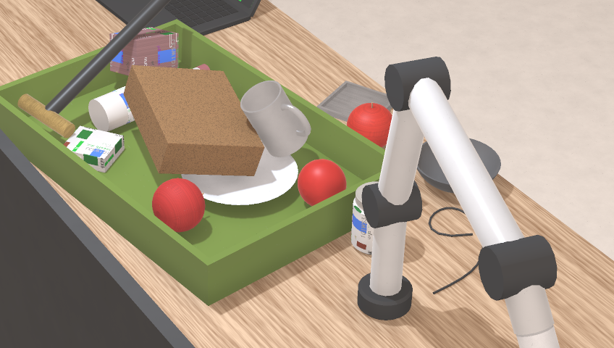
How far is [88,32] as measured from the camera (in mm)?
2718

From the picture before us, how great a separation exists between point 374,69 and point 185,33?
1.805 m

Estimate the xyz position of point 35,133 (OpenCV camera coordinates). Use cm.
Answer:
(-43.8, -6.6, 230.8)

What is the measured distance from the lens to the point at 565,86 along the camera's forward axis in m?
4.293

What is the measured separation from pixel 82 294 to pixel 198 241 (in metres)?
0.419

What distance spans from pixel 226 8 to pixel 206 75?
41.0 cm

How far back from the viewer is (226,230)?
222.1cm

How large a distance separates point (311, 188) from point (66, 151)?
39.2 cm

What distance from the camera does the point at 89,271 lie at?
1746mm

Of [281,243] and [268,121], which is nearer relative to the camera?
[281,243]

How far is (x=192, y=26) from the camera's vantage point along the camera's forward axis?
272.4 centimetres

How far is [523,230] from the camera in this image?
224.7 centimetres

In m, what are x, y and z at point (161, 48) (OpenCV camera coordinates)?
(-0.253, -0.219, 2.497)

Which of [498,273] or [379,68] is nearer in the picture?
[498,273]

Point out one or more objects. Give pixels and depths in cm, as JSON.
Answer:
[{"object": "box", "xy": [192, 122], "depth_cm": 227.6}, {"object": "mug", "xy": [275, 118], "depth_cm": 228.4}]

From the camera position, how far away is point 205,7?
2.785 metres

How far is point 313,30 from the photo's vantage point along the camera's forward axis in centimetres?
453.3

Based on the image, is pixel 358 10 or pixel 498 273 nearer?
pixel 498 273
